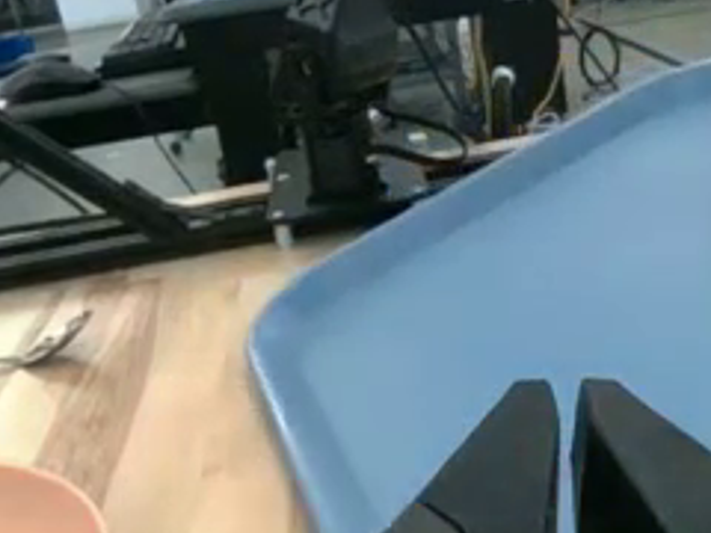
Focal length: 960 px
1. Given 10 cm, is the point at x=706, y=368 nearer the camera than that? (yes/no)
No
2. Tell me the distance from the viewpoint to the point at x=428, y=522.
7.0 cm
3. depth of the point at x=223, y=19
100.5 cm
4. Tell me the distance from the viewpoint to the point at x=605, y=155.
51.2 cm
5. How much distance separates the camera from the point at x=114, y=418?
50.6 cm
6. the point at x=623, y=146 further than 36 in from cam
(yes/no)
No
